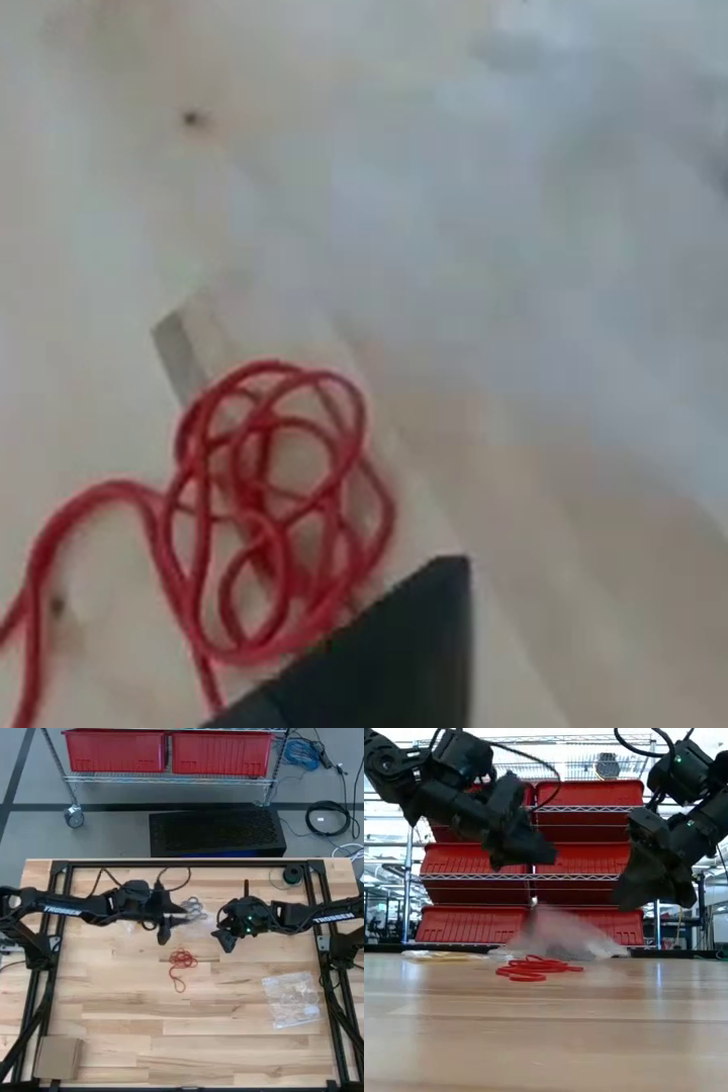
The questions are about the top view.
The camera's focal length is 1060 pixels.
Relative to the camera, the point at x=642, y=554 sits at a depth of 19.1 centimetres.
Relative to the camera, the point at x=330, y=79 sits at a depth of 29.8 centimetres.
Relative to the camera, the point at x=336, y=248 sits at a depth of 26.8 centimetres.
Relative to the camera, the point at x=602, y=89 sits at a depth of 24.6 centimetres.
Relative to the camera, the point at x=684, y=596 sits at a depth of 18.3 centimetres.
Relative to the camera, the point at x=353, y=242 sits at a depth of 26.7 centimetres.
